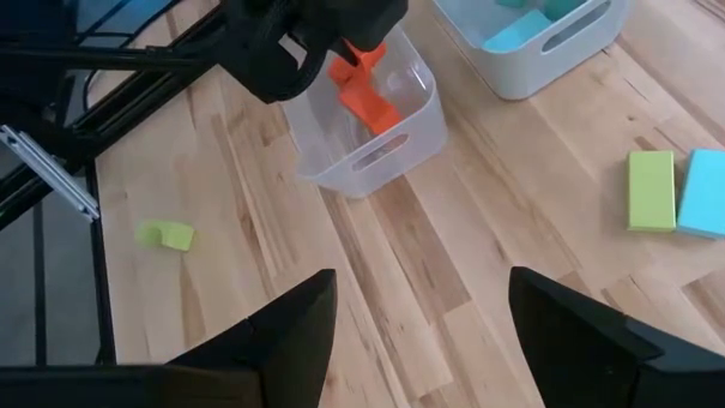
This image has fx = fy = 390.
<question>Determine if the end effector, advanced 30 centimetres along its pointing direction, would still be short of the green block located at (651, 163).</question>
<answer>No</answer>
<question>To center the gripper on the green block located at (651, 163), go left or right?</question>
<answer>Right</answer>
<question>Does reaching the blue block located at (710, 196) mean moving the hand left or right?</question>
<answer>Right</answer>
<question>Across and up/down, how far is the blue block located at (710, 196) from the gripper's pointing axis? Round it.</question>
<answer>0.22 metres right, 0.03 metres down</answer>
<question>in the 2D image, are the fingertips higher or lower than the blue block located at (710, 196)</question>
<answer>Lower</answer>
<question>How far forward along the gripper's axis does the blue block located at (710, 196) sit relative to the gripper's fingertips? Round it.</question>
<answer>Roughly 0.17 metres</answer>
